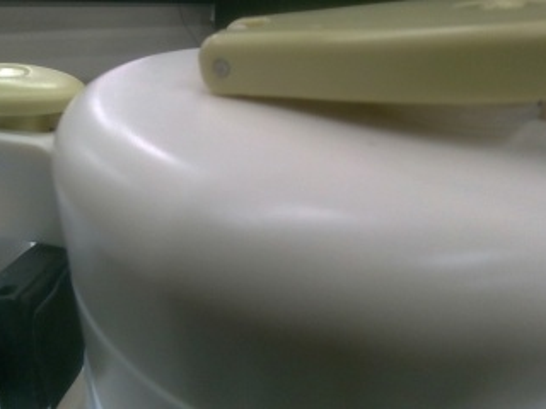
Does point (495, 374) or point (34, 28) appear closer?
point (495, 374)

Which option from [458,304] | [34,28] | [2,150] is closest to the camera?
[458,304]

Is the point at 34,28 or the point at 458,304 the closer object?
the point at 458,304

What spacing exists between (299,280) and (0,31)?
1.36 meters

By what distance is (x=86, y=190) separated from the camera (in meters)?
0.05

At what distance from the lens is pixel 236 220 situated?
0.04 m

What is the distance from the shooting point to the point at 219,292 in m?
0.04

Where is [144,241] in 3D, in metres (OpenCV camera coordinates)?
(-0.016, 0.005, 0.045)

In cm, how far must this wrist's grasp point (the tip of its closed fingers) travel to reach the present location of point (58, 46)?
134.2

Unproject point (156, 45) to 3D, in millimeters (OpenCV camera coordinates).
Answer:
(-440, -599, 1356)

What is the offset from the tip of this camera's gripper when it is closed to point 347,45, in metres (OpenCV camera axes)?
(0.010, -0.030, -0.060)

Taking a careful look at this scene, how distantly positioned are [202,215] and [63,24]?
1.38 metres

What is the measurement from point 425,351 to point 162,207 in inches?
1.35

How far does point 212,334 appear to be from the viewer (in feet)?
0.15

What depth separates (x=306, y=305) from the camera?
41 mm

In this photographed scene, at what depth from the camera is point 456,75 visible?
51 mm

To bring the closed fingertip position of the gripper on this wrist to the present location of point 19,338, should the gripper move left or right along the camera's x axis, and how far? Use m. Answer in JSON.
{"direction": "left", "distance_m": 0.041}

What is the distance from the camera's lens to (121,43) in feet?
4.16

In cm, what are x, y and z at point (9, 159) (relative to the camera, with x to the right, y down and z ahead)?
(-5.2, -0.9, 6.8)

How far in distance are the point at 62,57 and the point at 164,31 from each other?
38.3 centimetres

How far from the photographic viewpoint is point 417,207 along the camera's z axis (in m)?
0.04

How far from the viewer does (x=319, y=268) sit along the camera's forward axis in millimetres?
41

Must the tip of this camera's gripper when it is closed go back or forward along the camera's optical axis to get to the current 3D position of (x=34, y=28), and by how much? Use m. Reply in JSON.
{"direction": "forward", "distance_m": 0.958}

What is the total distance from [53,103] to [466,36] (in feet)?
0.23

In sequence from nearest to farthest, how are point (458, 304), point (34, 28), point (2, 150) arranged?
1. point (458, 304)
2. point (2, 150)
3. point (34, 28)

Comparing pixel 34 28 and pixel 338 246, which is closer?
pixel 338 246
